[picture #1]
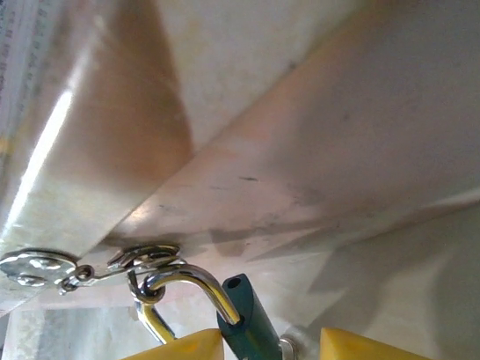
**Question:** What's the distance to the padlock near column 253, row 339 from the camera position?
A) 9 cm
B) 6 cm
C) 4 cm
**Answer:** A

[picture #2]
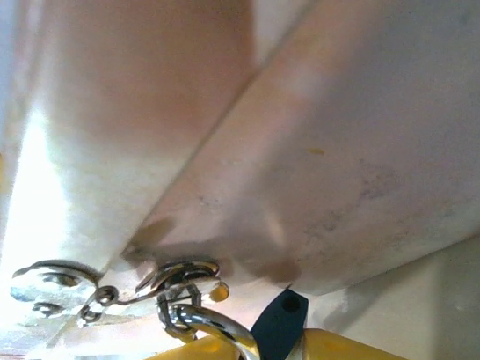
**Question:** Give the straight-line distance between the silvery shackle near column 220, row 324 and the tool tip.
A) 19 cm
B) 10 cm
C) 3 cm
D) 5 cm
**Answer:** C

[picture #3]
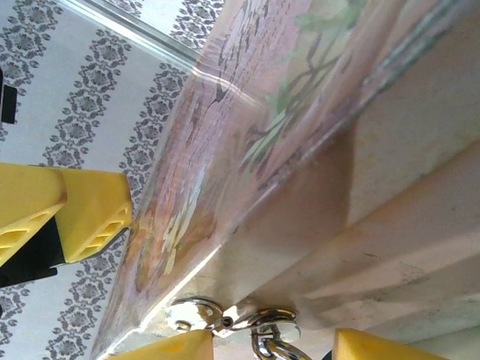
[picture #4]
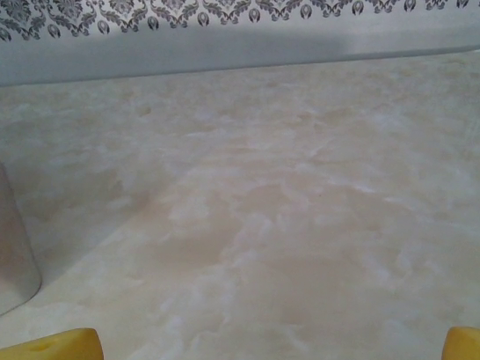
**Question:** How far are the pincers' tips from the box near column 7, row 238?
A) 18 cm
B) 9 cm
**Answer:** A

